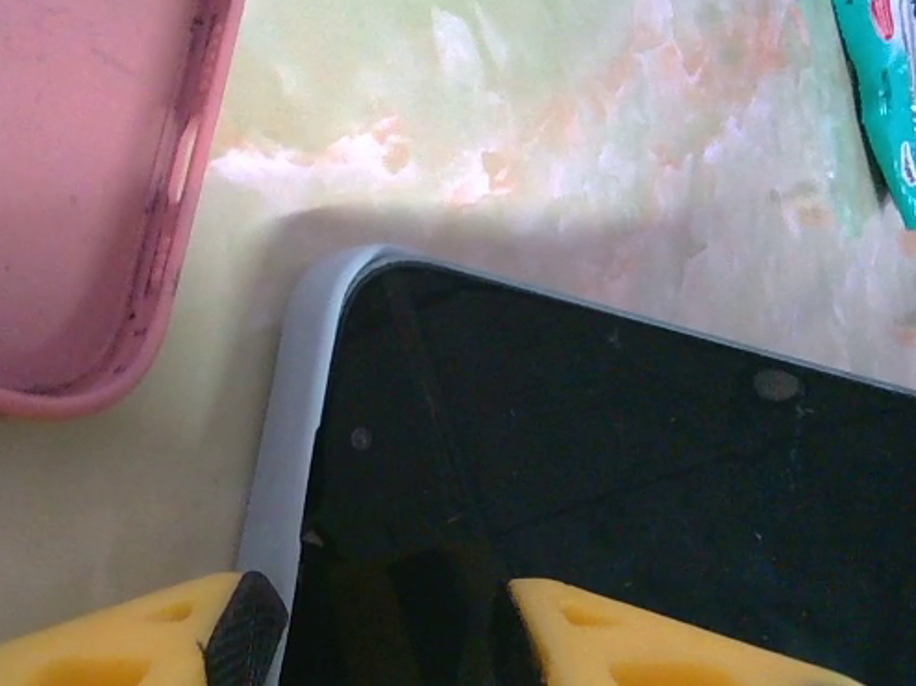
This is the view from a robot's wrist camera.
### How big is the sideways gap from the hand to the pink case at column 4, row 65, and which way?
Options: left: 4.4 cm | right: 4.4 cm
left: 4.4 cm

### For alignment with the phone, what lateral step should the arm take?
right: 1.4 cm

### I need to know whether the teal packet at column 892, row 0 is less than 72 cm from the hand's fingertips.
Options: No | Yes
Yes

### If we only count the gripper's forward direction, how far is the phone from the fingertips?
2.1 cm

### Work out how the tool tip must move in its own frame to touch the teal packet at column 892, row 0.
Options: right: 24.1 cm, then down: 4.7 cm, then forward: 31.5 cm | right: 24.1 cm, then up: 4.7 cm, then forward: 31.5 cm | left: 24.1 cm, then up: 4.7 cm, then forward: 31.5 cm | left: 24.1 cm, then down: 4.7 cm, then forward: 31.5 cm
right: 24.1 cm, then up: 4.7 cm, then forward: 31.5 cm

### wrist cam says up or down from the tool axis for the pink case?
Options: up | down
up

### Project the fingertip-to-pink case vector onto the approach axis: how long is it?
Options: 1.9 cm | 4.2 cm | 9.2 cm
1.9 cm

